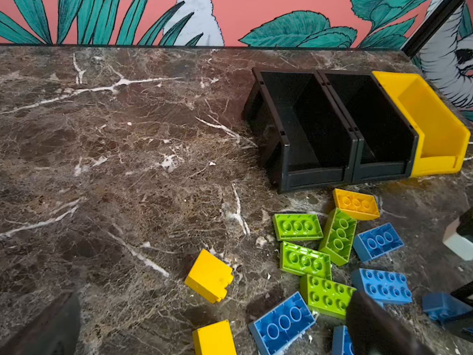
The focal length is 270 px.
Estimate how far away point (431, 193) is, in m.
0.473
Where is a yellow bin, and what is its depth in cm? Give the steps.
Pixel: (443, 141)
Edges: (410, 73), (447, 173)
Size in the image = sqrt((447 - 410)**2 + (173 - 73)**2) = 107 px
Actual size ~ 18.7 cm
Distance = focal length * actual size / size in the image = 270 * 18.7 / 107 = 47.2 cm
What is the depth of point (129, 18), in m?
0.503
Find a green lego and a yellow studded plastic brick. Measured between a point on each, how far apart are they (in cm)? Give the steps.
Green lego: pixel (303, 260), depth ~ 34.8 cm
Yellow studded plastic brick: pixel (211, 277), depth ~ 28.6 cm
Difference across the image ~ 11.8 cm
Depth difference = 34.8 - 28.6 = 6.2 cm
Total distance = sqrt(difference across the image**2 + depth difference**2) = sqrt(11.8**2 + 6.2**2) = 13.3 cm
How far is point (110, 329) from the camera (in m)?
0.268
